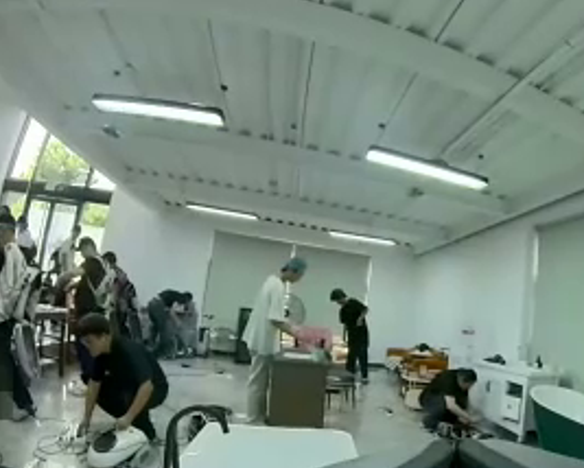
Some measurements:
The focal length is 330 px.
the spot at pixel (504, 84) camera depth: 168 cm
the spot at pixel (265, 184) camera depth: 486 cm
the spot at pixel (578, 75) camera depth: 145 cm
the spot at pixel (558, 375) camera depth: 215 cm
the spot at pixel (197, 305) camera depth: 554 cm
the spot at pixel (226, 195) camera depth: 519 cm
